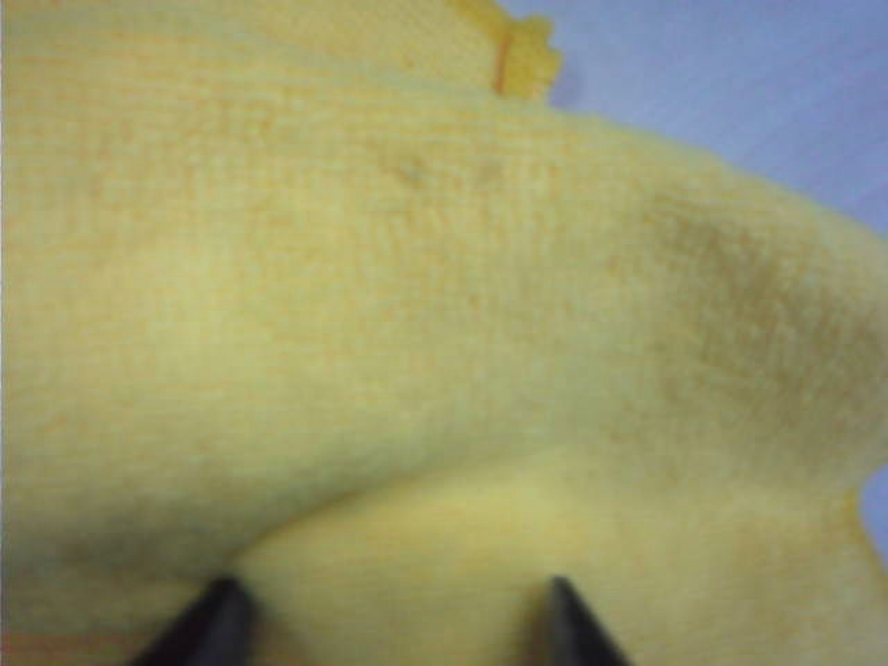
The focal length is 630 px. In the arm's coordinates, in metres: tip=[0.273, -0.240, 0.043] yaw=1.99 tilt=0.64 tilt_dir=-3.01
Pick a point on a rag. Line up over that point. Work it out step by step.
Rag: pixel (416, 276)
Going straight down, the gripper lands at: (385, 564)
Offset right in the image ≈ 0.001 m
Offset up in the image ≈ 0.048 m
Image right, in the arm's axes = (cos(yaw), sin(yaw)) = (cos(1.99), sin(1.99)) = (-0.407, 0.913)
Image up, in the arm's axes = (-sin(yaw), cos(yaw)) = (-0.913, -0.407)
Move = offset right × image right + offset up × image up = 0.001 × (-0.407, 0.913) + 0.048 × (-0.913, -0.407) = (-0.044, -0.019) m
Target = tip + move = (0.273, -0.240) + (-0.044, -0.019) = (0.229, -0.259) m
Distance to move = √((-0.044)² + (-0.019)²) = 0.048 m
Already lined up (within 0.02 m)? 0.048 ≥ 0.02, so no
